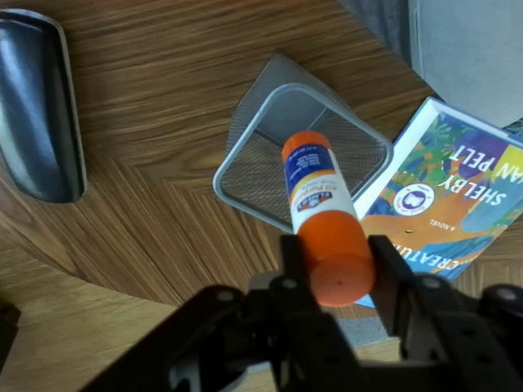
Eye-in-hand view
[request] To push the book off the nearer of the photo's left and right edges, which side of it do I poke, right or left?
a) left b) right
[reply] a
[request] If the gripper is at the image centre, which way, left or right, must it move in the image to get away from the book?
a) right b) left
[reply] b
